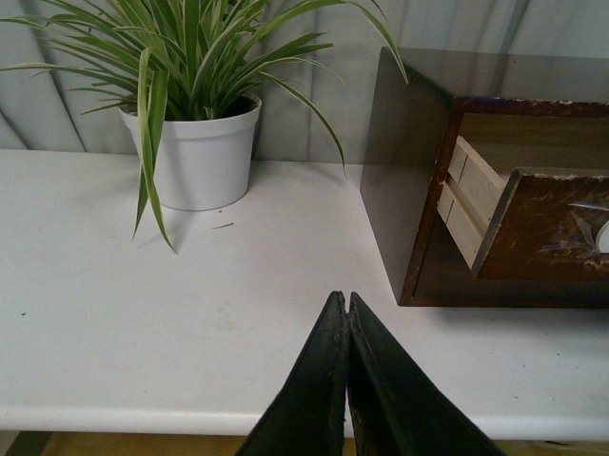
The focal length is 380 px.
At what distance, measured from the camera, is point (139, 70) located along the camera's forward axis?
0.38 metres

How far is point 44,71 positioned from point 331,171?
0.47 metres

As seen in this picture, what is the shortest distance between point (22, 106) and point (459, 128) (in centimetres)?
66.2

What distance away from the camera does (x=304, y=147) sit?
64.4 cm

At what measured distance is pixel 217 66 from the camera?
439 millimetres

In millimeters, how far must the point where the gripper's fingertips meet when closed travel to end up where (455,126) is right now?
223

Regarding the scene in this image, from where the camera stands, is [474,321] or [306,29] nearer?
[474,321]

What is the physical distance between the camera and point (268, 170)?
0.63m

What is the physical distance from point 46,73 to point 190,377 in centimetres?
53.7

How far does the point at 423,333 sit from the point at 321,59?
1.350ft

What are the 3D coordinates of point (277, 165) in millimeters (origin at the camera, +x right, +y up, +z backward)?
(-46, 116, -651)

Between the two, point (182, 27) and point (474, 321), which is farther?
point (182, 27)

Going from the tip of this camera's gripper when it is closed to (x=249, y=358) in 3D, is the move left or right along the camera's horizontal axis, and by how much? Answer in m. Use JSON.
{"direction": "left", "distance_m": 0.054}

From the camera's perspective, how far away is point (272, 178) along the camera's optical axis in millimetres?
611

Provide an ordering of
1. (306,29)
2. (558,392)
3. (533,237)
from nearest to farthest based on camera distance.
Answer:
(533,237)
(558,392)
(306,29)

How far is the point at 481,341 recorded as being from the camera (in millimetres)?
346

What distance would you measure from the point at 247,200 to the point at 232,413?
0.32 m

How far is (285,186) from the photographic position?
23.17 inches

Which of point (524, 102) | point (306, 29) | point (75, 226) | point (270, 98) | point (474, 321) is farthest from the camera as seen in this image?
point (270, 98)

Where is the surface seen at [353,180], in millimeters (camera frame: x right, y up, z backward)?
(80, 87, -621)

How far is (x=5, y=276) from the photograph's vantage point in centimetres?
38.4

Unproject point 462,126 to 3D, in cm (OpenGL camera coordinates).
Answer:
(12.2, 8.2, -29.0)

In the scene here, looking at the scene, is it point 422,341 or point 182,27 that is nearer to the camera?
point 422,341

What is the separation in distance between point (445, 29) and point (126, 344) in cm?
55.2

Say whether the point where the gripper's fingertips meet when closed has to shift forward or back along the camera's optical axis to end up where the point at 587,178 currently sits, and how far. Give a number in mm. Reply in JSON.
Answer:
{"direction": "forward", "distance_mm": 94}

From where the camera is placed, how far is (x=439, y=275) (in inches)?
13.81

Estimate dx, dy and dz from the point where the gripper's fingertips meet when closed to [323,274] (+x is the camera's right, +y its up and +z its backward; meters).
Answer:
(0.011, -0.023, -0.313)
